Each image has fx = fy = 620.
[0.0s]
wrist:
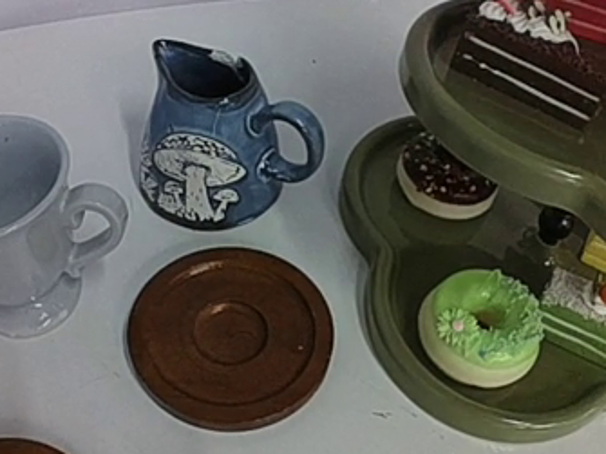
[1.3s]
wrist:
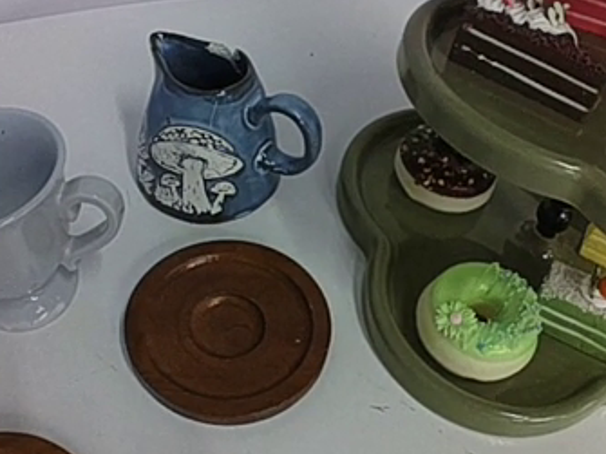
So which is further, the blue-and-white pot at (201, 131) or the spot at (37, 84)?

The spot at (37, 84).

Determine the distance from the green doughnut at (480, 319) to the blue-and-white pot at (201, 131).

~18.4 cm.

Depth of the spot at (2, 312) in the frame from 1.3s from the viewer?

~31.0 cm.

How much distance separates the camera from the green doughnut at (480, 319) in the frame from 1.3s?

~31.8 cm.

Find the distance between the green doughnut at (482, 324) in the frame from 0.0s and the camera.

~33.1 cm.

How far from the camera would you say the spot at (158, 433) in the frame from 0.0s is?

~28.9 cm.

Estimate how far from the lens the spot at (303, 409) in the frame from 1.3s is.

~30.1 cm.

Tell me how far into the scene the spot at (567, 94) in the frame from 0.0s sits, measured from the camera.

~25.3 cm.

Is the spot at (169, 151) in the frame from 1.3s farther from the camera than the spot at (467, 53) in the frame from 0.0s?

Yes.

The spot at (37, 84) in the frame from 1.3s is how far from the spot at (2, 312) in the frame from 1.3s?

~22.1 cm.

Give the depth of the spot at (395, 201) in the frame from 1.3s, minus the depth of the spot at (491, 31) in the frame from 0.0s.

14.1 cm.

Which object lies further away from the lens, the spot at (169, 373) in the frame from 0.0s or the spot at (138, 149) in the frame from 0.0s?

The spot at (138, 149) in the frame from 0.0s.

